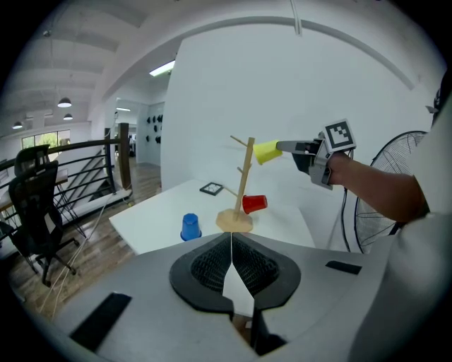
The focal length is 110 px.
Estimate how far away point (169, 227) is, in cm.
34.5
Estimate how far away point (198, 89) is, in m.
0.624
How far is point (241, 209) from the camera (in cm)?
54.0
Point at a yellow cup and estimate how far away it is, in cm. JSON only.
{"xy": [265, 151], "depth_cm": 29.6}
